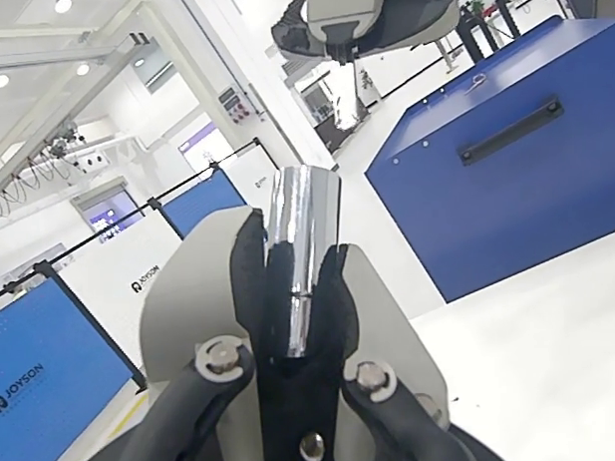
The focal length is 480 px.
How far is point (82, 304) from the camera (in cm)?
368.1
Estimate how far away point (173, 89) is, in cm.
639.1
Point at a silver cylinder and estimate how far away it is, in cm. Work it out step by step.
Pixel: (304, 196)
Endpoints: (295, 357), (308, 166)
Apparent size = sqrt((308 - 295)^2 + (357 - 166)^2) = 191 px
Physical size: about 5.0 cm
Distance from the camera = focal length * physical size / apparent size = 480 * 5.0 / 191 = 12.6 cm
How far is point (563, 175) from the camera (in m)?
0.640
